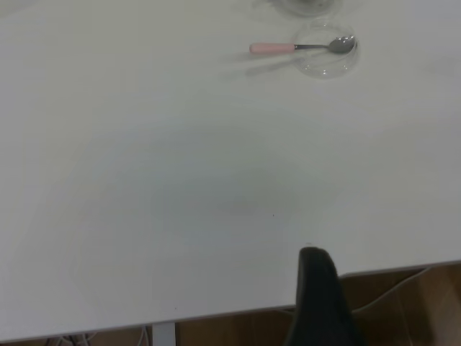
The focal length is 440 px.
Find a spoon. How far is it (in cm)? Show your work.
Pixel: (343, 45)
Endpoints: (251, 52), (354, 44)
Apparent size = sqrt((354 - 251)^2 + (52 - 44)^2) = 103 px
Real size: about 13.4 cm
Distance = focal length * real size / apparent size = 440 * 13.4 / 103 = 57.2 cm
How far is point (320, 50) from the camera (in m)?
0.576
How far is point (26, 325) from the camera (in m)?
0.457
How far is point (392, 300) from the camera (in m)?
1.185
